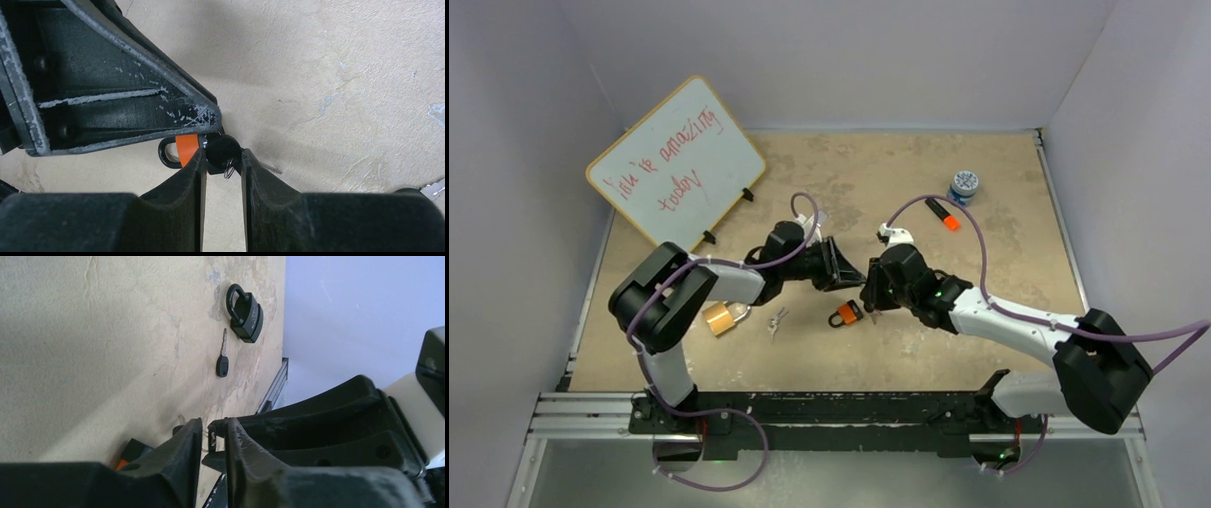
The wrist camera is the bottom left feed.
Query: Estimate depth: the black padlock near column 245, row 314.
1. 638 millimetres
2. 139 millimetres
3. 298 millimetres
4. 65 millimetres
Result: 3. 298 millimetres
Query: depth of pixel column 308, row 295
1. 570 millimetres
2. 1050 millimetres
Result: 1. 570 millimetres
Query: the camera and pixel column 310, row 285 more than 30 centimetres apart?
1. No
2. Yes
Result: 2. Yes
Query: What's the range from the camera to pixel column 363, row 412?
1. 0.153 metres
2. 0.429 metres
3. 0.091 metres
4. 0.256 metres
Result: 1. 0.153 metres
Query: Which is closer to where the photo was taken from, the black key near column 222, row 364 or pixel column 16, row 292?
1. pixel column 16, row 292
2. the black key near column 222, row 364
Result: 1. pixel column 16, row 292
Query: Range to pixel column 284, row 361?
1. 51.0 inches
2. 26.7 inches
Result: 2. 26.7 inches
